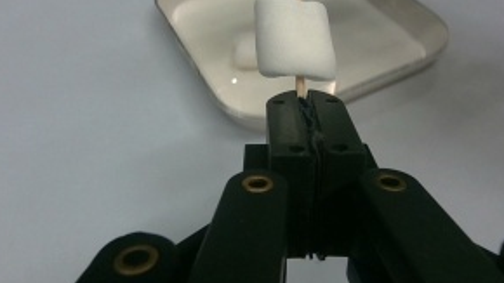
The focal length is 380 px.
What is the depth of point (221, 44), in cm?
24.0
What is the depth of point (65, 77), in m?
0.22
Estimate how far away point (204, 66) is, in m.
0.23
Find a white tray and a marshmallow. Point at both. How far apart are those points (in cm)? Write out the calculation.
White tray: at (390, 35), depth ≈ 24.8 cm
Marshmallow: at (294, 54), depth ≈ 11.9 cm
Gap across the image ≈ 8.0 cm
Depth gap = 24.8 - 11.9 = 12.9 cm
Straight-line distance = sqrt(gap across the image^2 + depth gap^2) = sqrt(8.0^2 + 12.9^2) = 15.2 cm
